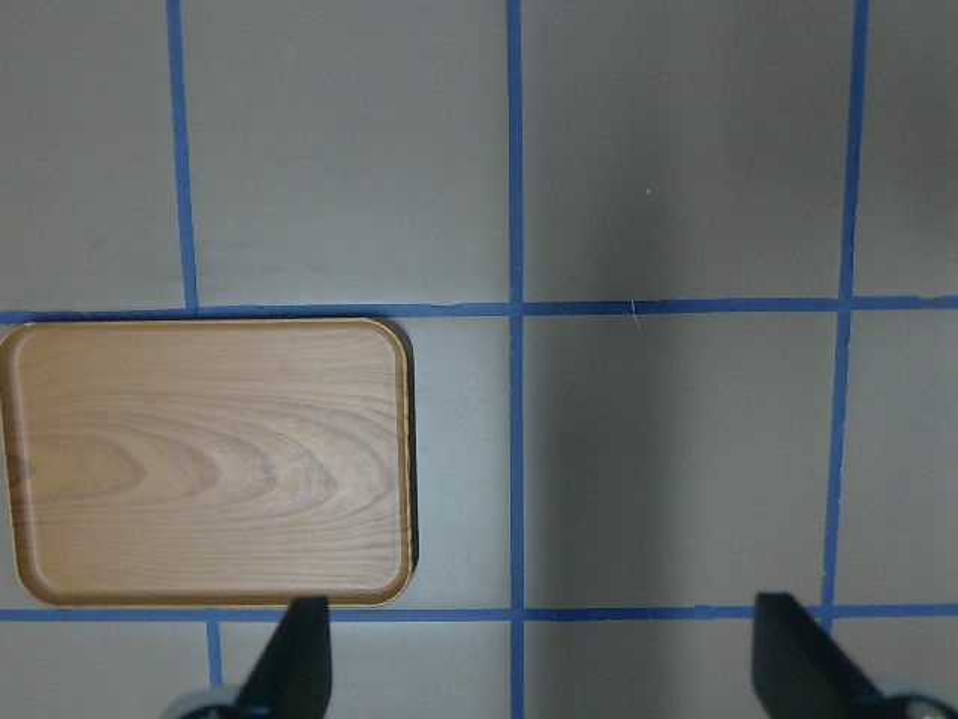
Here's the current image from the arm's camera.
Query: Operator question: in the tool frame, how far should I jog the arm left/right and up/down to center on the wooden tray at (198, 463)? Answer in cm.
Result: In the gripper's frame, pointing the fingers straight at the wooden tray at (198, 463) calls for a shift of 23.2 centimetres to the left and 6.0 centimetres down.
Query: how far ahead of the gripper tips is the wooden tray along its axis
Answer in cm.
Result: Along the tool axis, the wooden tray sits beyond the tool tip by 37.0 centimetres.
